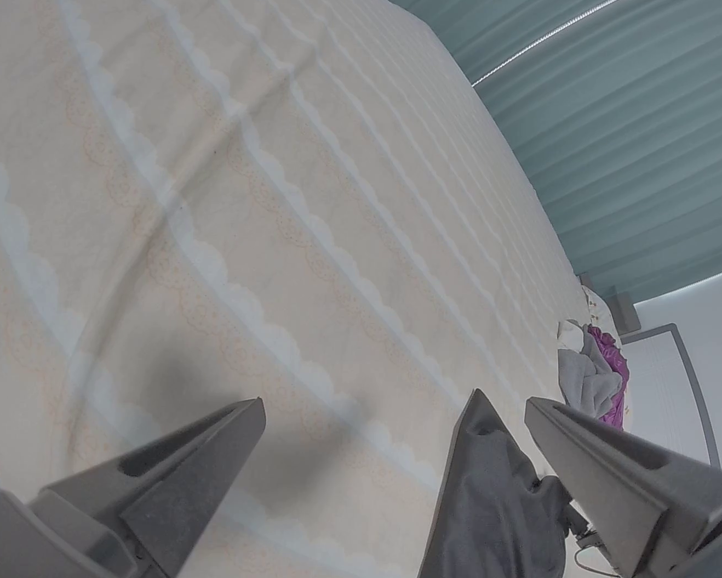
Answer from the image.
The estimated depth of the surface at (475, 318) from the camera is 30.8 centimetres.
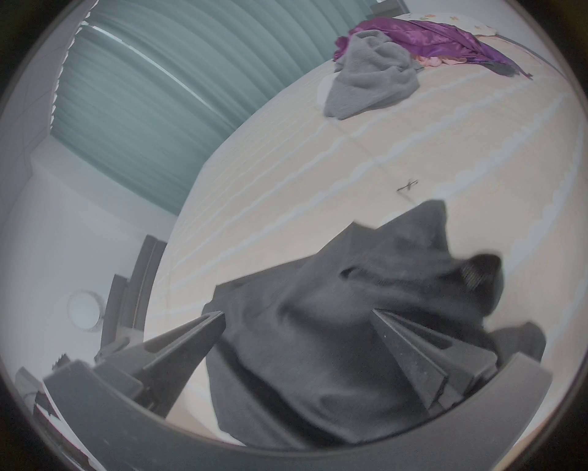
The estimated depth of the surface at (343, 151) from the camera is 19.8 centimetres.
